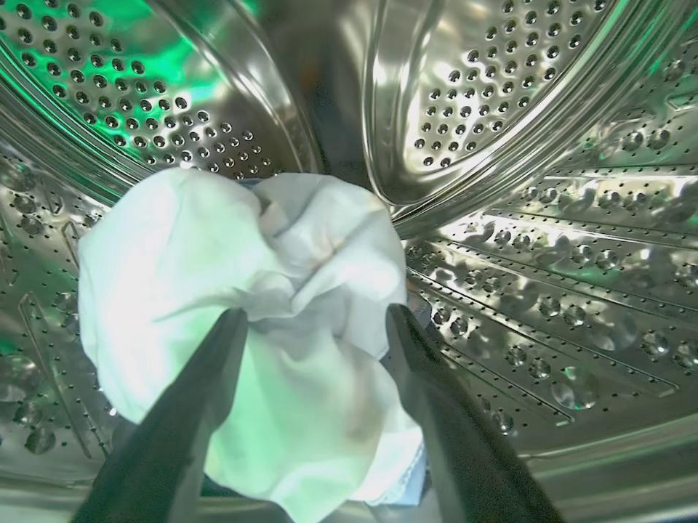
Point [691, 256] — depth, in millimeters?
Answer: 188mm, roughly.
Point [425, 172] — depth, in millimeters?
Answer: 300mm, roughly.
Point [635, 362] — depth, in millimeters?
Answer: 184mm, roughly.
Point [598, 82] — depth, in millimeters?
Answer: 246mm, roughly.
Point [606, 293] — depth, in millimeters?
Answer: 214mm, roughly.
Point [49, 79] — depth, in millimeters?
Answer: 213mm, roughly.
